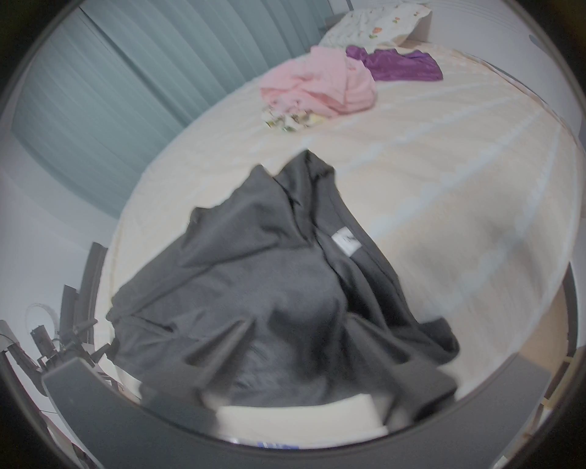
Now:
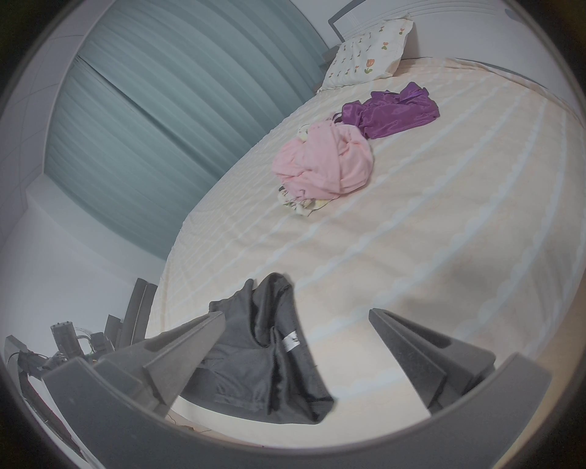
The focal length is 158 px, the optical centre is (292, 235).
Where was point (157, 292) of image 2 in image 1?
[108, 253]
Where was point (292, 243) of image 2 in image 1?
[277, 157]
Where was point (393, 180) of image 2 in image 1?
[400, 108]
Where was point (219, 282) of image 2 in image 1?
[175, 218]
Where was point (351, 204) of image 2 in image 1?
[353, 120]
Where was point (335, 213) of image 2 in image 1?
[335, 127]
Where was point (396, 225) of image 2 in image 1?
[409, 139]
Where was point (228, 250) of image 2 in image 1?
[190, 181]
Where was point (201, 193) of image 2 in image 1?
[165, 144]
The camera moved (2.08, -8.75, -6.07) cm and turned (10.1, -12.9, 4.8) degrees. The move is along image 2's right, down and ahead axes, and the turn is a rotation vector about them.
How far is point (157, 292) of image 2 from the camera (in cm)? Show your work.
In image 1: (108, 253)
Lens distortion: too large to triangulate
Estimated depth ~ 77.5 cm
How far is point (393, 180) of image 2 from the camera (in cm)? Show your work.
In image 1: (400, 108)
Lens distortion: too large to triangulate
Estimated depth ~ 22.2 cm
